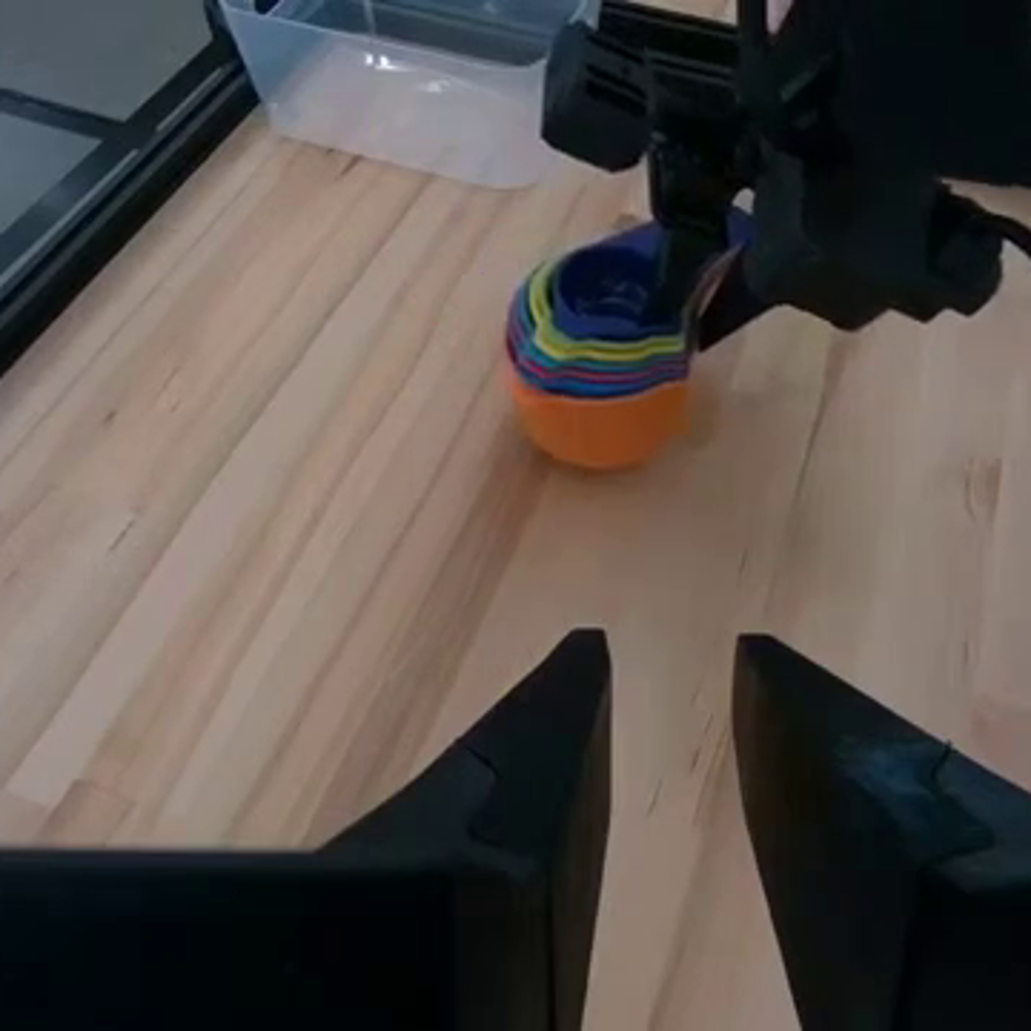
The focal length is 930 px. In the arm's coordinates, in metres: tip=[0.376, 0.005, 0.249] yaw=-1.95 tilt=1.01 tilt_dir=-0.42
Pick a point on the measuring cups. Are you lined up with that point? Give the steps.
Measuring cups: at (599, 362)
Spot straight below the gripper: below the picture
Gap right in the picture ≈ -0.003 m
Gap up in the picture ≈ 0.227 m
Picture right, in the arm's axes = (cos(yaw), sin(yaw)) = (cos(-1.95), sin(-1.95)) = (-0.370, -0.929)
Picture up, in the arm's axes = (-sin(yaw), cos(yaw)) = (0.929, -0.370)
Move = gap right * picture right + gap up * picture up = -0.003 * (-0.370, -0.929) + 0.227 * (0.929, -0.370) = (0.212, -0.081) m
New position = tip + move = (0.376, 0.005) + (0.212, -0.081) = (0.588, -0.076) m
Length of the move = sqrt(0.212^2 + (-0.081)^2) = 0.227 m
Lined up (within 0.02 m)? 0.227 >= 0.02, so no
